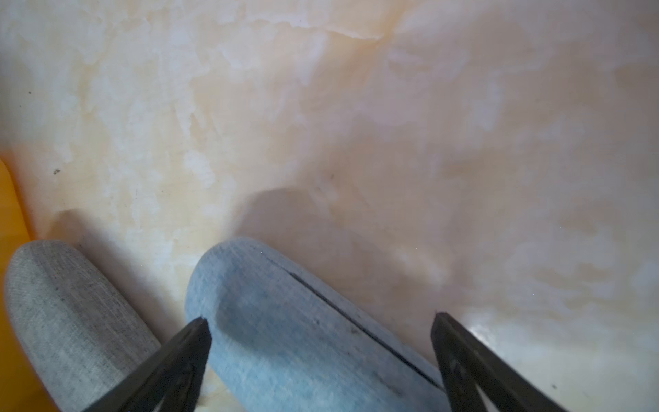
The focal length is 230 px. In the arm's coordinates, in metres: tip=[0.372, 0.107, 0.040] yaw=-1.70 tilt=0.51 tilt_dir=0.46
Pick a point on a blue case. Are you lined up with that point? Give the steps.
Blue case: at (285, 321)
Where the gripper would land: (325, 330)
Gap right in the picture ≈ -0.017 m
Gap up in the picture ≈ 0.002 m
Picture right, in the arm's axes = (cos(yaw), sin(yaw)) = (cos(-1.70), sin(-1.70)) = (-0.129, -0.992)
Picture up, in the arm's axes = (-sin(yaw), cos(yaw)) = (0.992, -0.129)
Move = gap right × picture right + gap up × picture up = -0.017 × (-0.129, -0.992) + 0.002 × (0.992, -0.129) = (0.004, 0.017) m
Goal = tip + move = (0.372, 0.107) + (0.004, 0.017) = (0.376, 0.124) m
Distance to move = √(0.004² + 0.017²) = 0.017 m
Lined up (within 0.02 m)? 0.017 < 0.02, so yes
